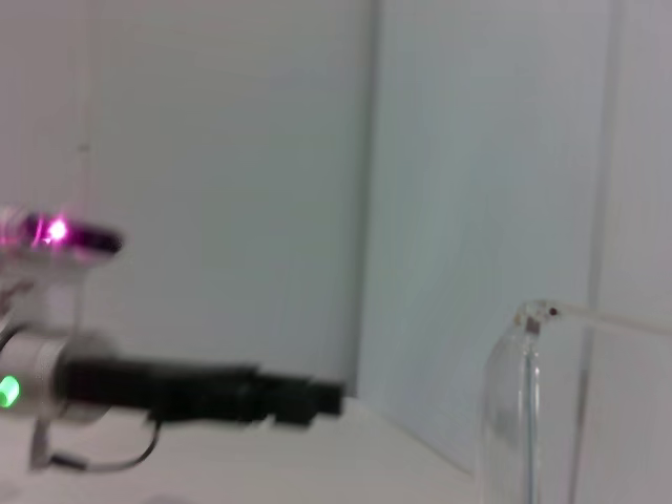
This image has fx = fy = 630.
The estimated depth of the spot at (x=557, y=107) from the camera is 0.613m.
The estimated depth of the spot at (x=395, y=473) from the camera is 0.692m.
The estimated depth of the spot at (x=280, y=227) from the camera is 0.844m.
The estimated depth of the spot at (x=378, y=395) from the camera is 0.885m.
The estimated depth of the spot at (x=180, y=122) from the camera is 0.766m.
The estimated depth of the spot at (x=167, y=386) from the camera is 0.366m.
